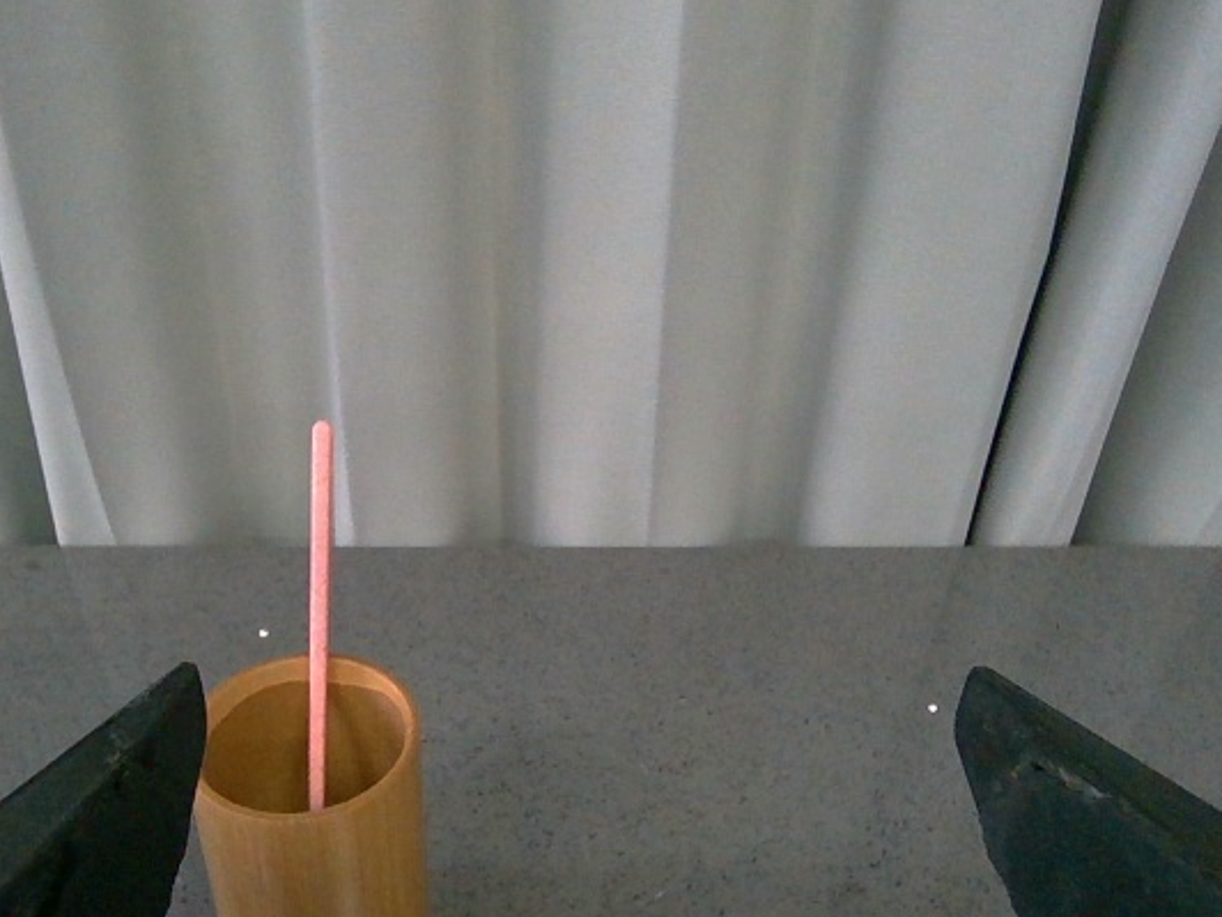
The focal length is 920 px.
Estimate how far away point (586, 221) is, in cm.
54.8
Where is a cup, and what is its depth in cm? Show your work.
Pixel: (315, 888)
Opposite edges: (202, 846), (424, 835)
Span in the image = sqrt((424 - 202)^2 + (846 - 835)^2) = 222 px
Physical span: about 7.7 cm
Depth = focal length * physical span / span in the image = 920 * 7.7 / 222 = 31.9 cm
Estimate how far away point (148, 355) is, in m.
0.590
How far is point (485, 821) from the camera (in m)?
0.446
